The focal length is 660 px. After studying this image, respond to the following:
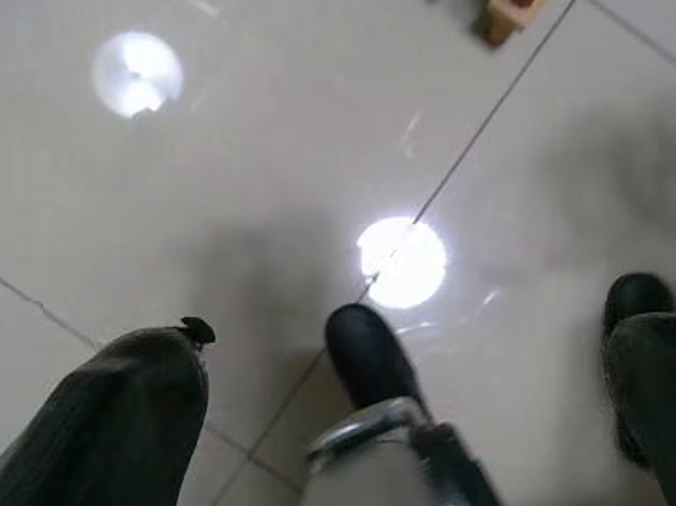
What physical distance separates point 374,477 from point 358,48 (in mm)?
478

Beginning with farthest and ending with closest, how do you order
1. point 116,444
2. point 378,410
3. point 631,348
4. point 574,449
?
point 574,449
point 378,410
point 631,348
point 116,444

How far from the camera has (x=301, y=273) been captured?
2.154 ft

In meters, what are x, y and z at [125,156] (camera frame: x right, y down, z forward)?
(-0.213, -0.096, 0.660)

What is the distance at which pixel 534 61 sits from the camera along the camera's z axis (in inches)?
25.46

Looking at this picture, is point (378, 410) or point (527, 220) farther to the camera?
point (527, 220)

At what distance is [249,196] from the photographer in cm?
65.7

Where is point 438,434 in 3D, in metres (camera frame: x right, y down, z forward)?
(0.049, 0.090, 0.314)

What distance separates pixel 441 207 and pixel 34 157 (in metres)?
0.414

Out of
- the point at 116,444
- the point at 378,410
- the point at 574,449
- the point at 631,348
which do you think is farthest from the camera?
the point at 574,449

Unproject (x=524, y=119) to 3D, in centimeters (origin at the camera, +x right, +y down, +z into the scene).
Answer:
(18.7, -13.3, 64.9)

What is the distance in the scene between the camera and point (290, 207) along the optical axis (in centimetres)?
65.6

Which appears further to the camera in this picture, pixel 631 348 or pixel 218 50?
pixel 218 50

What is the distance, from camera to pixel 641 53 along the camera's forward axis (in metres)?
0.644

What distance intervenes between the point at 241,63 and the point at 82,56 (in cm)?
16.0

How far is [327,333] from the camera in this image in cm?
66.1

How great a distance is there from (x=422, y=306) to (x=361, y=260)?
3.05 inches

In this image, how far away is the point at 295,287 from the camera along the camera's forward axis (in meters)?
0.657

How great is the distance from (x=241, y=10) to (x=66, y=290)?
0.332 m

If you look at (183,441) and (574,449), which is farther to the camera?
(574,449)

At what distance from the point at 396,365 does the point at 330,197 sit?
0.181m

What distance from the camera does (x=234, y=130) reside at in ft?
2.153

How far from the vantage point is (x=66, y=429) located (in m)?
0.066
